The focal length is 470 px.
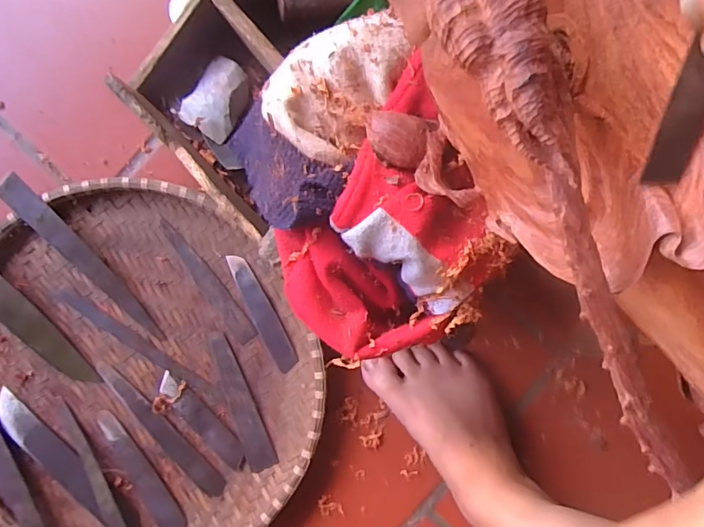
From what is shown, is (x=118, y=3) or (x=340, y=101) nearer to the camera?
(x=340, y=101)

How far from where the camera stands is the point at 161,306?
430 mm

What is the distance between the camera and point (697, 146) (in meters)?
0.142

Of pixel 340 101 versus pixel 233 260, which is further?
pixel 233 260

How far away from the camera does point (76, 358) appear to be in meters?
0.430

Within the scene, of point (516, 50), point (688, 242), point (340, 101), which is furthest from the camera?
point (340, 101)

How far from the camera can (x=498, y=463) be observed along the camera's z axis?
372mm

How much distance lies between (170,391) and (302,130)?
11.31 inches

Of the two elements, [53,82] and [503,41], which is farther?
[53,82]

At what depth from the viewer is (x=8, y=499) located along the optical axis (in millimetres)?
411

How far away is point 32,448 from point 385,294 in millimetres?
363

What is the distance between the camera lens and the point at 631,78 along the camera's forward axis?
14.3 centimetres

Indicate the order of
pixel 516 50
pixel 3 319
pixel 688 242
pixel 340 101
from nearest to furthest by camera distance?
pixel 516 50 → pixel 688 242 → pixel 340 101 → pixel 3 319

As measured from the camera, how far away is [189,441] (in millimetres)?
429

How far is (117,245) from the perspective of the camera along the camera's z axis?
1.400 feet

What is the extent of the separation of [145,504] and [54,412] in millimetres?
117

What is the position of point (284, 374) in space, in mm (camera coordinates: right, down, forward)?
(-61, 100, 426)

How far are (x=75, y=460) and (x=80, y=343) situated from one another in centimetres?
10.3

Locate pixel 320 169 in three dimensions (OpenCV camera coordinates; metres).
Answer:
(-0.018, -0.053, 0.264)

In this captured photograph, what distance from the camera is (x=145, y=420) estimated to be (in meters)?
0.427

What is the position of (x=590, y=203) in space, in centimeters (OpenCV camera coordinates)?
(8.7, -2.2, 17.3)

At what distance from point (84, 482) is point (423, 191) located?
402 mm

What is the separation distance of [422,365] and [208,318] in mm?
197
